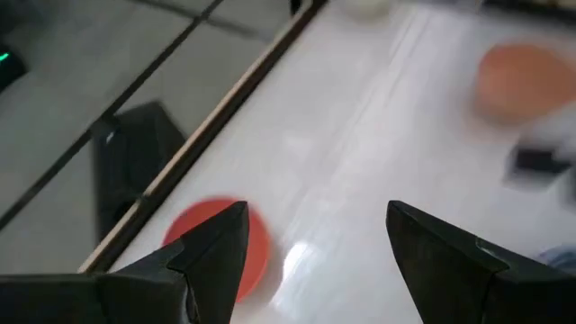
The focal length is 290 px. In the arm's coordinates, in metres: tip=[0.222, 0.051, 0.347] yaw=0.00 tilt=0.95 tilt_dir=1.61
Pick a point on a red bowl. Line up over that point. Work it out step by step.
Red bowl: at (256, 238)
Going straight down, the gripper lands at: (313, 322)
Offset right in the image ≈ -0.077 m
Offset up in the image ≈ 0.101 m
Image right, in the arm's axes = (cos(yaw), sin(yaw)) = (cos(0.00), sin(0.00)) = (1.000, 0.000)
Image up, in the arm's axes = (-sin(yaw), cos(yaw)) = (0.000, 1.000)
Move = offset right · image right + offset up · image up = -0.077 · (1.000, 0.000) + 0.101 · (0.000, 1.000) = (-0.077, 0.101) m
New position = tip + move = (0.222, 0.051) + (-0.077, 0.101) = (0.145, 0.152) m
Length of the move = √((-0.077)² + 0.101²) = 0.127 m
Already lined up (within 0.02 m)? 0.127 ≥ 0.02, so no
